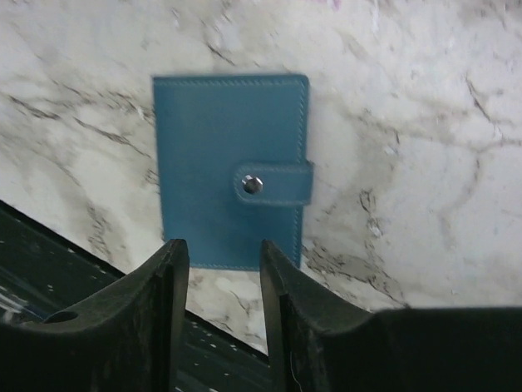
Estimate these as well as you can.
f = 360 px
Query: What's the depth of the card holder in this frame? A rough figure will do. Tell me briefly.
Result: Approximately 8 inches.
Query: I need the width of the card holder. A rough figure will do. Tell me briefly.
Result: The card holder: about 3 inches.
